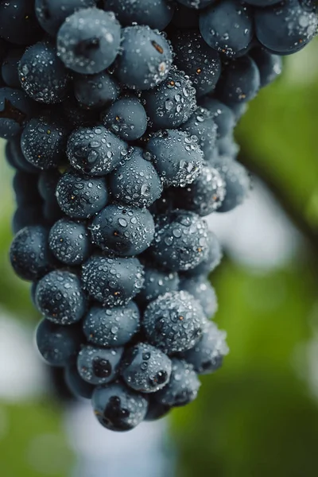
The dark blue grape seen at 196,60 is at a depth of 8 inches.
